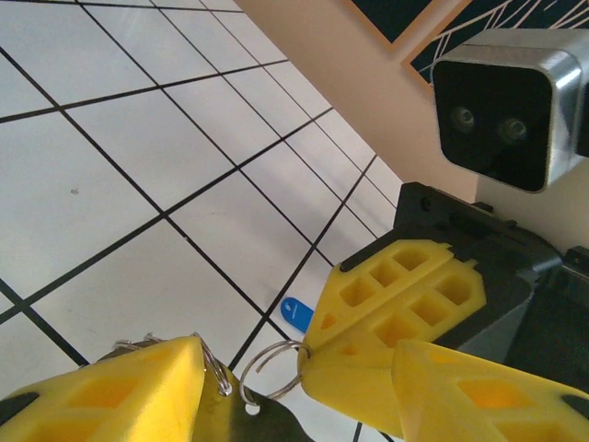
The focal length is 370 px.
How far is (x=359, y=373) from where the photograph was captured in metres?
0.104

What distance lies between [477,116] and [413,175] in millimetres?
562

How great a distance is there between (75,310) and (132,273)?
37 mm

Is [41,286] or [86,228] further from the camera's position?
[86,228]

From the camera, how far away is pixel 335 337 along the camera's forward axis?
11.2cm

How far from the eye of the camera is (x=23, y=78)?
0.240 metres

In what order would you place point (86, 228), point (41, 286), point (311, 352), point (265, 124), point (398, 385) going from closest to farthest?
point (398, 385)
point (311, 352)
point (41, 286)
point (86, 228)
point (265, 124)

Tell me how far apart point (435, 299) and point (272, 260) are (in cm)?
19.0

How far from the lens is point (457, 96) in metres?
0.117

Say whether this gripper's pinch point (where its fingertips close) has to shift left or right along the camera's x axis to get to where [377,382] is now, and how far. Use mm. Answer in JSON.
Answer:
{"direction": "right", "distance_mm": 23}

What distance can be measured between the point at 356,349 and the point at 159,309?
14.1 cm

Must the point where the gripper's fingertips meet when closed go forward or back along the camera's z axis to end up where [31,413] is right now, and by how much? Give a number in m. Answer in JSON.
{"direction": "back", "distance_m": 0.035}

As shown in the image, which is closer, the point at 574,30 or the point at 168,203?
the point at 574,30

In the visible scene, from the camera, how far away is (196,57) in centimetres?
39.3

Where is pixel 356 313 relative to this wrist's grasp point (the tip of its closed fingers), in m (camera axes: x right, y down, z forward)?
(0.019, -0.005, 0.023)

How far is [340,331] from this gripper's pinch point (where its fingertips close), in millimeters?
23

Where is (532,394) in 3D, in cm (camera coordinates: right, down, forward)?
(4.3, 3.1, 6.5)

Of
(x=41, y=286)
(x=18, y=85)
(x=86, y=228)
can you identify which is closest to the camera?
(x=41, y=286)

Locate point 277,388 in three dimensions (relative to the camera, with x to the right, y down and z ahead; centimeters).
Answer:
(-1.0, 10.4, 22.9)

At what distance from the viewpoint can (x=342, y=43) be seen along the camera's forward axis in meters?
0.600

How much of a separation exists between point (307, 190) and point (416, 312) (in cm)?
27.8

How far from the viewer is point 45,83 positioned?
24.8cm

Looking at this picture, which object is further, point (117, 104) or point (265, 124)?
point (265, 124)

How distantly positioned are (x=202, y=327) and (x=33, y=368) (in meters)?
0.087

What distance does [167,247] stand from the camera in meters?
0.238

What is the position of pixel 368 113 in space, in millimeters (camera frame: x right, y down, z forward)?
(132, -190, 634)

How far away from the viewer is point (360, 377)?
0.341 ft
